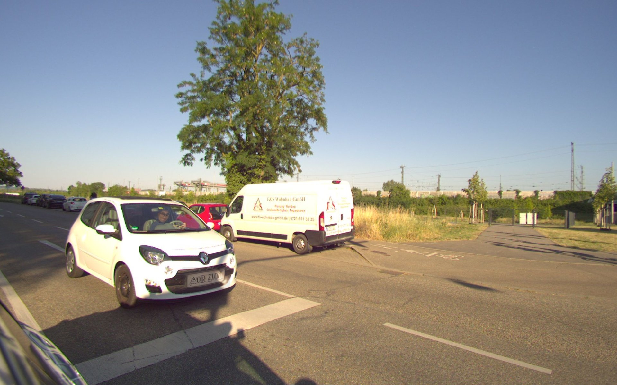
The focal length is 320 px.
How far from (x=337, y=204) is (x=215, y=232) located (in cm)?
618

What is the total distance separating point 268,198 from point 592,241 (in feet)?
58.4

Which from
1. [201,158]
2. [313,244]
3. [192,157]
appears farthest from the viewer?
[201,158]

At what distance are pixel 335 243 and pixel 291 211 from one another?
5.96ft

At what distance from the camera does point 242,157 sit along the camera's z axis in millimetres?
22247

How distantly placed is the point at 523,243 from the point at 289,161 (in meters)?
14.4

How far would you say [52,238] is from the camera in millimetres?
11096

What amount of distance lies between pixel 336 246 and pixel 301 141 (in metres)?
14.1

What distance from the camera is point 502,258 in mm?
10600

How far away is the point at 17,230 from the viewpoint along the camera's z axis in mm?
13232

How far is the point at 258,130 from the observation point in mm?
22313

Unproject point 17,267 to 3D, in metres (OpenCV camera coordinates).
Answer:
(-5.83, 1.50, 6.54)

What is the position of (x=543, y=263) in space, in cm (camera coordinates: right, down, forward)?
(742, 216, 992)

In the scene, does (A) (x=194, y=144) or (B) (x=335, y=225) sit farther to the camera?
(A) (x=194, y=144)

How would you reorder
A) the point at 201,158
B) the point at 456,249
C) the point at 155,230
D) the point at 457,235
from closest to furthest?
1. the point at 155,230
2. the point at 456,249
3. the point at 457,235
4. the point at 201,158

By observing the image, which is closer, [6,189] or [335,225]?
[335,225]

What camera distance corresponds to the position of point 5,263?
681 centimetres

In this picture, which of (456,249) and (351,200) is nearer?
(351,200)

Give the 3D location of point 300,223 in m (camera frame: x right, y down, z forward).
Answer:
(-0.10, 1.05, 10.79)

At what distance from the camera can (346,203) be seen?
11.4 meters

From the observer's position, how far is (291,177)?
27.4 meters

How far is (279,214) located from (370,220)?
20.0ft

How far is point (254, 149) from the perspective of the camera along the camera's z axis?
22.8 m
